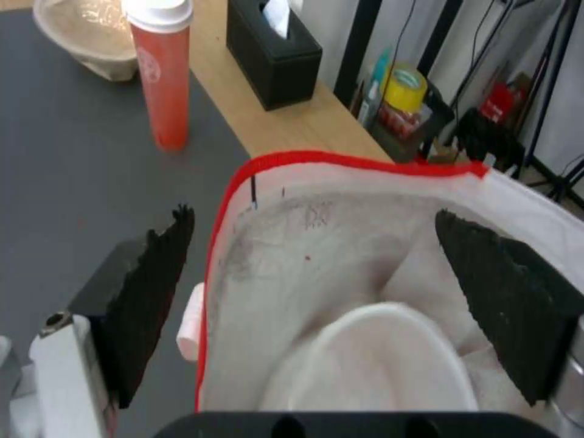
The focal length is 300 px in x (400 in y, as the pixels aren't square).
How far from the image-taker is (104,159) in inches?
18.69

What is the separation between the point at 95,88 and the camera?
1.779ft

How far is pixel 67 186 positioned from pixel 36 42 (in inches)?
11.78

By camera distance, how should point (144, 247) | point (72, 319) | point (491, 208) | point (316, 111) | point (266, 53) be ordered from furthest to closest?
1. point (316, 111)
2. point (266, 53)
3. point (491, 208)
4. point (144, 247)
5. point (72, 319)

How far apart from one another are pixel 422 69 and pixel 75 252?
4.084 ft

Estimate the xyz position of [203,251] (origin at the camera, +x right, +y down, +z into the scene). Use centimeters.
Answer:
(-13.2, 3.8, 43.8)

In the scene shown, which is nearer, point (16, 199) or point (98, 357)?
point (98, 357)

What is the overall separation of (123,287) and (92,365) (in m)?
0.01

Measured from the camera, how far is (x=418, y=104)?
81.2 centimetres

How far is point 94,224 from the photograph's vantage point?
420mm

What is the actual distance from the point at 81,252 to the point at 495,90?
241.3cm

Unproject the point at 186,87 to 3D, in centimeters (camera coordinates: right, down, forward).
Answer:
(-16.7, -15.4, 46.3)

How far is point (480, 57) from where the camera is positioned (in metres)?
1.41

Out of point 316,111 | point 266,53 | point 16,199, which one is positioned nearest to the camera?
point 16,199

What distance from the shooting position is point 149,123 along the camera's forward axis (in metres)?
0.53

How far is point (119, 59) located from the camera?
0.49m

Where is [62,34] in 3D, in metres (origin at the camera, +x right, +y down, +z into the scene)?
(-0.411, -0.246, 0.525)

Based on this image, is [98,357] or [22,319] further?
[22,319]

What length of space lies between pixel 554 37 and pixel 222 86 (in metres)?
2.17

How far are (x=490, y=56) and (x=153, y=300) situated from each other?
6.567 ft

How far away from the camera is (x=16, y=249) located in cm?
37.9

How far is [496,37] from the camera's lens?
1403 mm

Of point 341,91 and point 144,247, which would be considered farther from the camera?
point 341,91
